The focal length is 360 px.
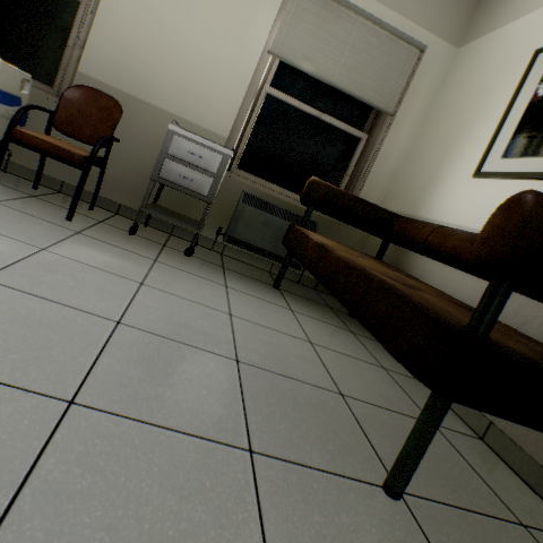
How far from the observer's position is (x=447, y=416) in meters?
1.96

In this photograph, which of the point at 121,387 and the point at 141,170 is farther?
the point at 141,170

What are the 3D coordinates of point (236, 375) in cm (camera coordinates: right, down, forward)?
(-14, 39, 143)

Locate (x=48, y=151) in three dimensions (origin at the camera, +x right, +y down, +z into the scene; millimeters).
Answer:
(-1429, -774, 2199)

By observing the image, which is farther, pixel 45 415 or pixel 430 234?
pixel 430 234

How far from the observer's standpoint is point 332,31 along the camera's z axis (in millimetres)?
3015

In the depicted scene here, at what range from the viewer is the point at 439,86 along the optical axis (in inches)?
132

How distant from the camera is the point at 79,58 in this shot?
9.07 feet

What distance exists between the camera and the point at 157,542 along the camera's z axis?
2.35ft

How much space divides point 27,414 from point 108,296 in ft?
2.55

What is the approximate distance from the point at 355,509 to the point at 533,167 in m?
2.06

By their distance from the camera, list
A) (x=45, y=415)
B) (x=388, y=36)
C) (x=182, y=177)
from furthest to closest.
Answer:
1. (x=388, y=36)
2. (x=182, y=177)
3. (x=45, y=415)

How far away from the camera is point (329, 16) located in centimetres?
298

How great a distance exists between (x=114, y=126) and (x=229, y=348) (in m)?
2.07

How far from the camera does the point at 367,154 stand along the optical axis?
3.43 metres

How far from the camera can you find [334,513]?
988mm

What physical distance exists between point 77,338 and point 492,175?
2.49m

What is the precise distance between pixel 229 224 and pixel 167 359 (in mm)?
2119

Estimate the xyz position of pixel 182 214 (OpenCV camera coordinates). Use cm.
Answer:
(-82, -54, 327)

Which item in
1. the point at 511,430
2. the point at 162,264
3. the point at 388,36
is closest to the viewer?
the point at 511,430

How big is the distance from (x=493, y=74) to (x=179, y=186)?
2.51 meters

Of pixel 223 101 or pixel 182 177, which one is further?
pixel 223 101

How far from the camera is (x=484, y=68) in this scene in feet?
9.23
